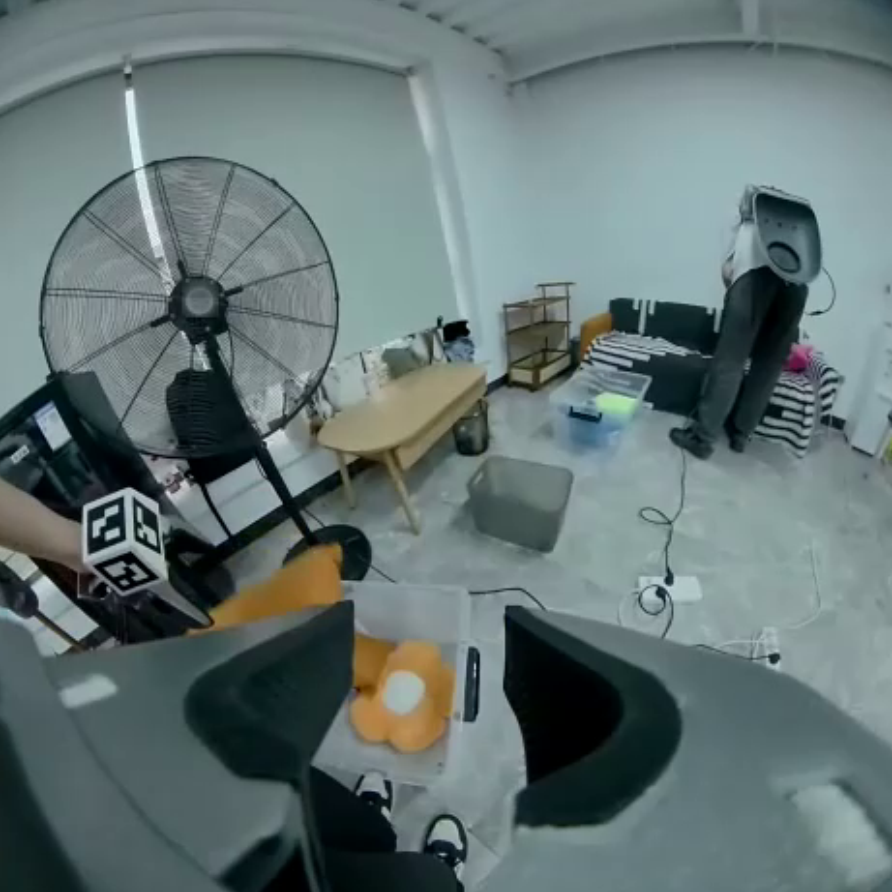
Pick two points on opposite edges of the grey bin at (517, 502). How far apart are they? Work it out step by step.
Real size ≈ 31.5 cm
Opposite edges: (506, 540), (526, 461)
Size in the image = √((526 − 506)² + (540 − 461)²) = 81 px
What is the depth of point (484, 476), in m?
1.144
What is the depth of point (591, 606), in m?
0.796
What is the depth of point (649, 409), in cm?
165.6
